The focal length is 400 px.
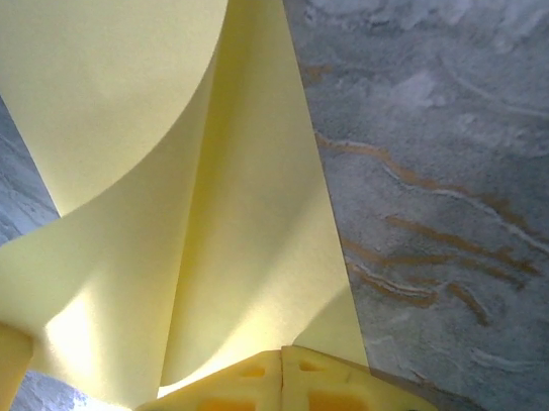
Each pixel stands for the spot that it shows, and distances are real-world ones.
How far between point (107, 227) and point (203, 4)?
0.156 ft

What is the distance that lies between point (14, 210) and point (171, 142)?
11.2 centimetres

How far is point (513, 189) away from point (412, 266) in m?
0.020

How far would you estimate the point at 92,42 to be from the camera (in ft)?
0.300

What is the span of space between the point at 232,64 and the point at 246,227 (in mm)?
32

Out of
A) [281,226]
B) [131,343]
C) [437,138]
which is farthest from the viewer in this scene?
[131,343]

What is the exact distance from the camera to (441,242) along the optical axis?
0.201 ft

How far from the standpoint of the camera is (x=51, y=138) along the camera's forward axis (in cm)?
11.9

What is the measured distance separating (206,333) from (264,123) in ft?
0.199

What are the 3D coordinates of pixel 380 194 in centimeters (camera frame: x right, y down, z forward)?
(1.7, -0.2, 6.4)

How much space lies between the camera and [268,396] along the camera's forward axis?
0.068 meters

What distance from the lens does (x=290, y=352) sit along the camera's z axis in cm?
8.5

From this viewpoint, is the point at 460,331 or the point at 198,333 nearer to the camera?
the point at 460,331

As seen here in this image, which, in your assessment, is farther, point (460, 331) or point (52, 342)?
point (52, 342)

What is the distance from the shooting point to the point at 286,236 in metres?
0.078

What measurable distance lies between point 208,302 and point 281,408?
40mm

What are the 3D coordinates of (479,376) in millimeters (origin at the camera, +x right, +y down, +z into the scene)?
(35, 29, 65)

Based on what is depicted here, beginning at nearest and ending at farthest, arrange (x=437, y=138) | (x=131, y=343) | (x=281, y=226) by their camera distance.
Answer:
1. (x=437, y=138)
2. (x=281, y=226)
3. (x=131, y=343)

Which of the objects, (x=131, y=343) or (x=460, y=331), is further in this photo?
(x=131, y=343)

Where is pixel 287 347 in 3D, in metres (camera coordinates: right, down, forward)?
(0.003, 0.033, 0.089)

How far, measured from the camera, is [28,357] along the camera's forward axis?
90 millimetres

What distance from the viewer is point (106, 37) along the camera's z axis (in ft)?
0.288

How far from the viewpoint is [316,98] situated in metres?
0.065
